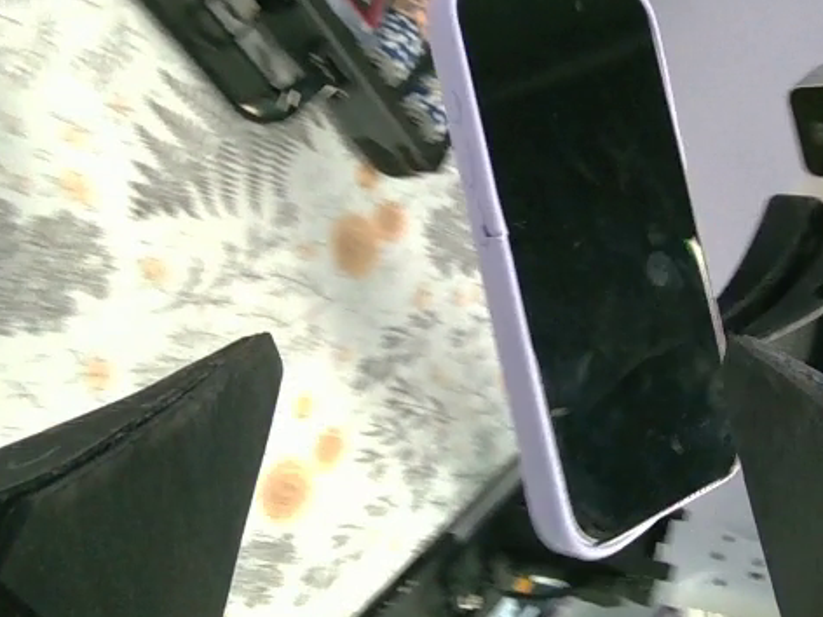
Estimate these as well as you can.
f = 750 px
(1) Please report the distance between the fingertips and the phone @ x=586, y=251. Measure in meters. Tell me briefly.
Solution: Close to 0.056 m.
